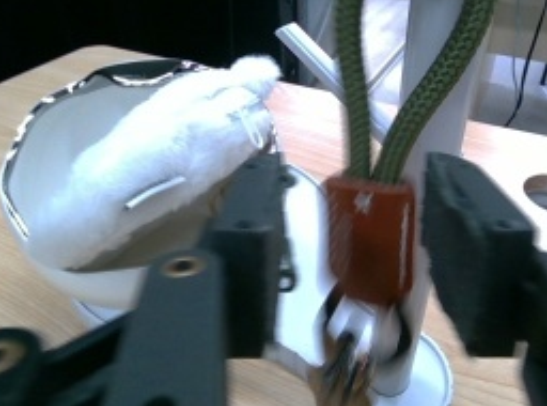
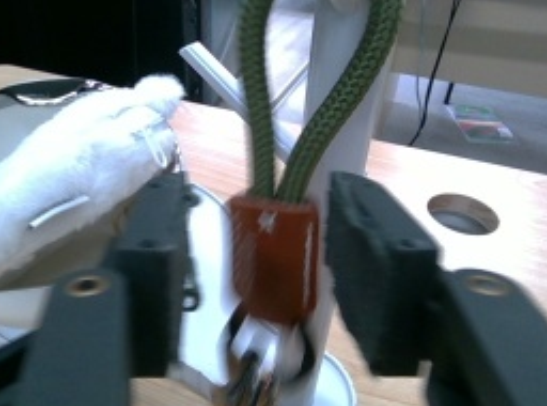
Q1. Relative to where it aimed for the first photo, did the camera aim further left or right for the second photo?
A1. Right.

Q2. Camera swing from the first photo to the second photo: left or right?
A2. Right.

